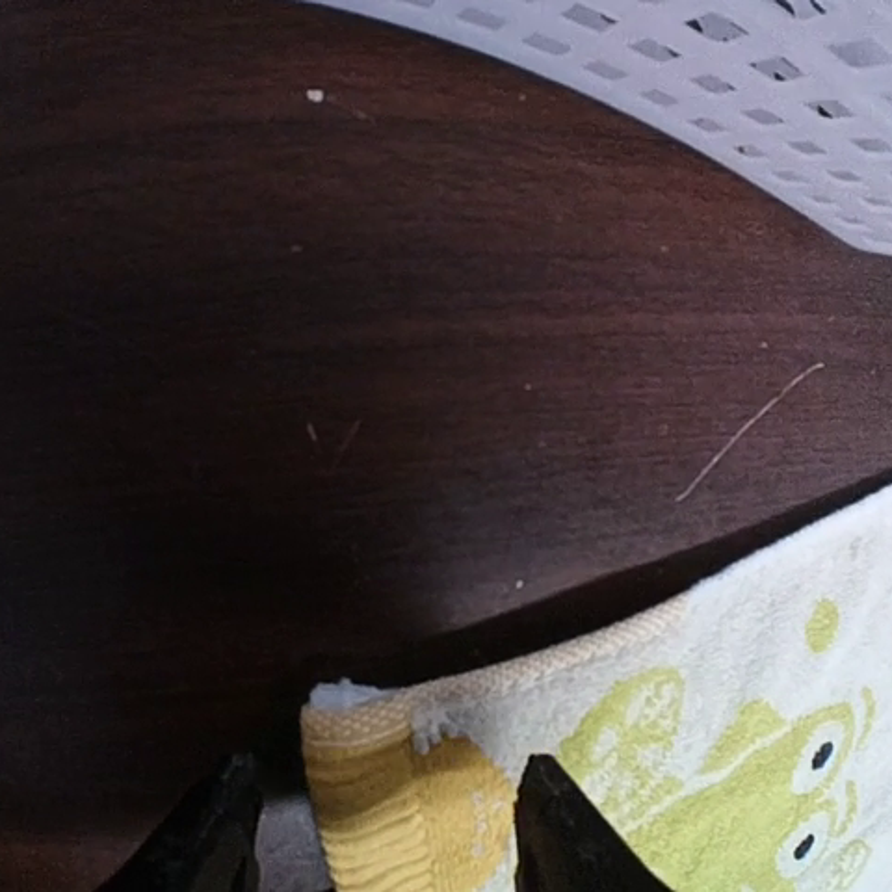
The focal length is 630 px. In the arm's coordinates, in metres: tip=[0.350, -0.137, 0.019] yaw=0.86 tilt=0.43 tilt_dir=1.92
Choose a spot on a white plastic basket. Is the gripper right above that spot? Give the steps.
White plastic basket: pixel (690, 69)
Spot straight below the gripper: (379, 778)
Gap right in the image ≈ 0.041 m
Gap up in the image ≈ 0.113 m
Image right, in the arm's axes = (cos(yaw), sin(yaw)) = (cos(0.86), sin(0.86)) = (0.652, 0.758)
Image up, in the arm's axes = (-sin(yaw), cos(yaw)) = (-0.758, 0.652)
Move = gap right × image right + gap up × image up = 0.041 × (0.652, 0.758) + 0.113 × (-0.758, 0.652) = (-0.059, 0.105) m
New position = tip + move = (0.350, -0.137) + (-0.059, 0.105) = (0.291, -0.032) m
Distance to move = √((-0.059)² + 0.105²) = 0.120 m
Lined up (within 0.02 m)? 0.120 ≥ 0.02, so no
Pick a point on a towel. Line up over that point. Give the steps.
Towel: pixel (757, 729)
Spot straight below the gripper: (379, 778)
Gap right in the image ≈ 0.094 m
Gap up in the image ≈ -0.011 m, after correcting for the viewing angle (in raw pixels, the point is above the landing spot)
Image right, in the arm's axes = (cos(yaw), sin(yaw)) = (cos(0.86), sin(0.86)) = (0.652, 0.758)
Image up, in the arm's axes = (-sin(yaw), cos(yaw)) = (-0.758, 0.652)
Move = gap right × image right + gap up × image up = 0.094 × (0.652, 0.758) + (-0.011) × (-0.758, 0.652) = (0.070, 0.064) m
New position = tip + move = (0.350, -0.137) + (0.070, 0.064) = (0.420, -0.073) m
Distance to move = √(0.070² + 0.064²) = 0.095 m
Lined up before the move (within 0.02 m)? 0.095 ≥ 0.02, so no
